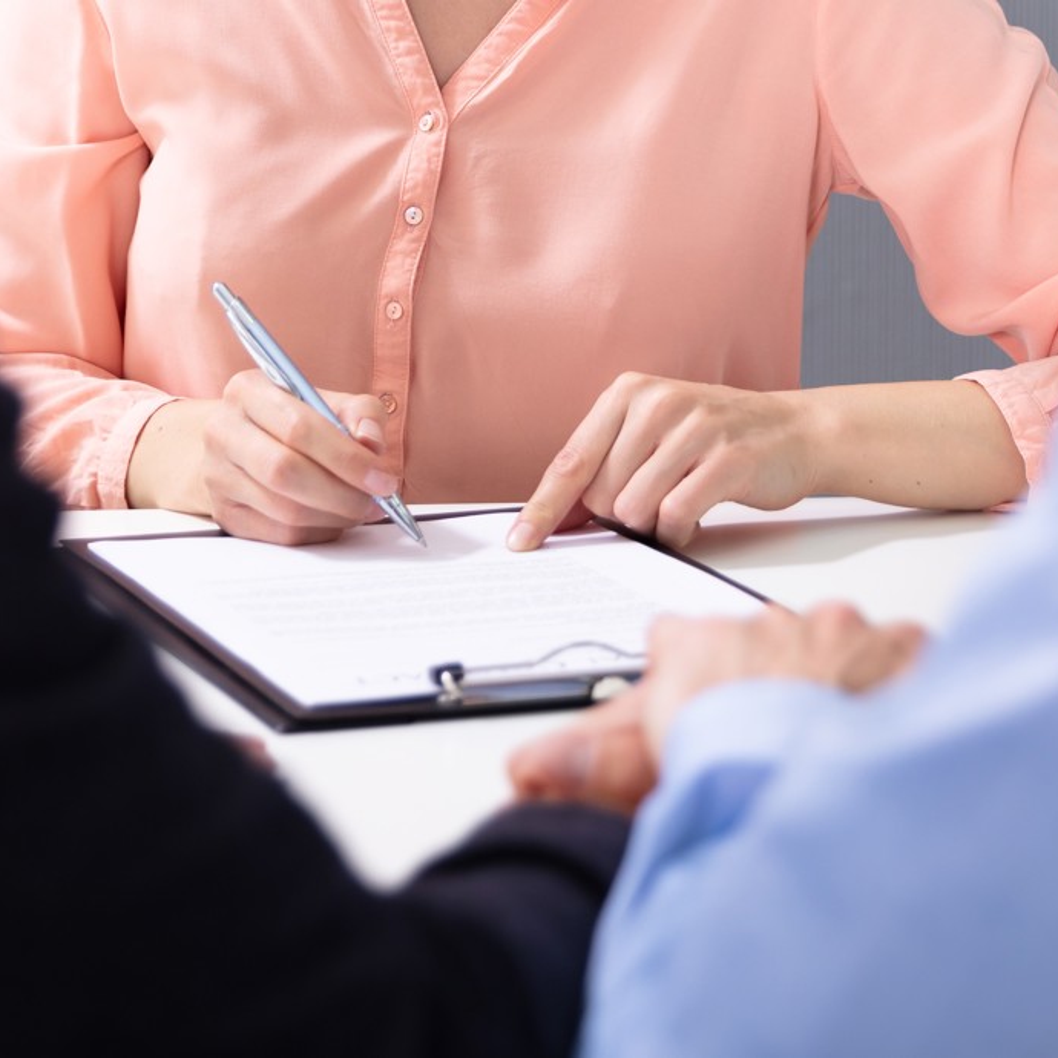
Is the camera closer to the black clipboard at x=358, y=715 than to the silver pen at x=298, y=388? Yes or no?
Yes.
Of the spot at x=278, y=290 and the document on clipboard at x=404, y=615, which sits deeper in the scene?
Comparing the spot at x=278, y=290 with the document on clipboard at x=404, y=615, the object at greater depth is the spot at x=278, y=290.
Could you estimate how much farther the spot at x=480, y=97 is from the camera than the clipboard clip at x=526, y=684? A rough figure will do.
Depth-wise, the spot at x=480, y=97 exceeds the clipboard clip at x=526, y=684 by 47 centimeters.
